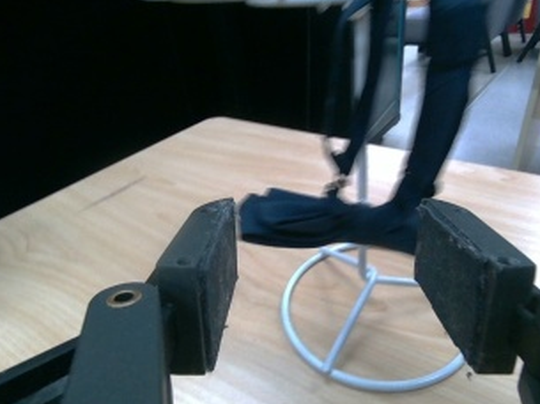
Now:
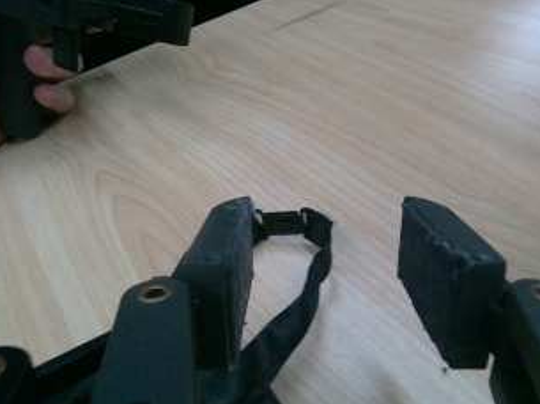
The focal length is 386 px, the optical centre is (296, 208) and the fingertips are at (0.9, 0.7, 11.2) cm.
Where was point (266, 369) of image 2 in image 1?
out of view
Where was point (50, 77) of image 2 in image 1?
out of view
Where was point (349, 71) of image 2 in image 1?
[131, 243]
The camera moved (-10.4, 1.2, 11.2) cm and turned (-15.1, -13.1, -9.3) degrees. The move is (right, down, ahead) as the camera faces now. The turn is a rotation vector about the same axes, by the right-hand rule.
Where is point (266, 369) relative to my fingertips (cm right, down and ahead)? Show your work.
Match in image 1: out of view, so can't triangulate
Estimated depth ≈ 12.6 cm
Right of the camera = (x − centre x) × depth ÷ focal length = (266 − 296) × 12.6 ÷ 386 = -1.0 cm
Down from the camera = (y − centre y) × depth ÷ focal length = (369 − 208) × 12.6 ÷ 386 = 5.3 cm
Offset = (right, down, depth) − fingertips = (-1.0, 5.3, 12.6) − (0.9, 0.7, 11.2) = (-1.9, 4.6, 1.4) cm
If I closed now, would that point be between the fingertips? no
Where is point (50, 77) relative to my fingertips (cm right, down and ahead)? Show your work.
Match in image 1: out of view, so can't triangulate
Estimated depth ≈ 24.1 cm
Right of the camera ≈ -15.5 cm
Down from the camera ≈ -8.3 cm
Offset = (right, down, depth) − fingertips = (-15.5, -8.3, 24.1) − (0.9, 0.7, 11.2) = (-16.4, -9.0, 12.9) cm
If I closed now, would that point be between the fingertips? no
